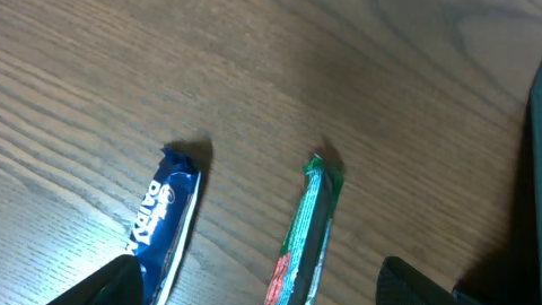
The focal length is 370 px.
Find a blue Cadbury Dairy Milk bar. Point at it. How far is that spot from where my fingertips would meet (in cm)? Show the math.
Where the fingertips would meet: pixel (253, 275), depth ≈ 9.5 cm
Blue Cadbury Dairy Milk bar: pixel (159, 231), depth ≈ 24.0 cm
Ahead = object depth - fingertip depth = 24.0 - 9.5 = 14.5 cm
Right of the fingertips ≈ -6.3 cm
Down from the fingertips ≈ 2.2 cm
Distance = sqrt(ahead^2 + right^2 + down^2) = sqrt(14.5^2 + (-6.3)^2 + 2.2^2) = 16.0 cm
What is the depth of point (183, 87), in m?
0.268
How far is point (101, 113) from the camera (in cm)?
26.4
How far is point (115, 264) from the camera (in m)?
0.085
